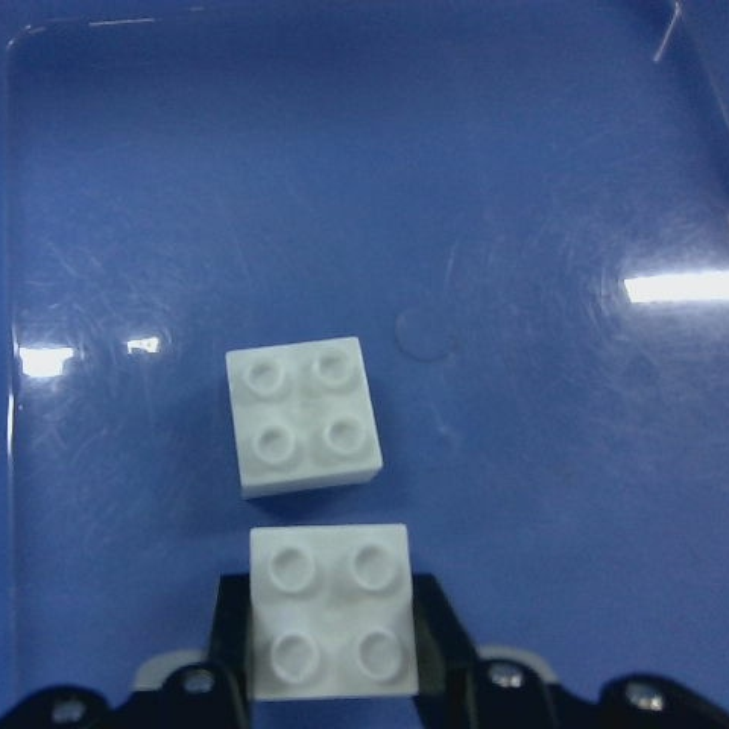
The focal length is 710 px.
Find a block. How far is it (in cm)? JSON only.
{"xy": [328, 585], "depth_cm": 14.2}
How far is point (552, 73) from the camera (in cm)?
22.3
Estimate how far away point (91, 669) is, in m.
0.16
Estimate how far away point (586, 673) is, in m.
0.17
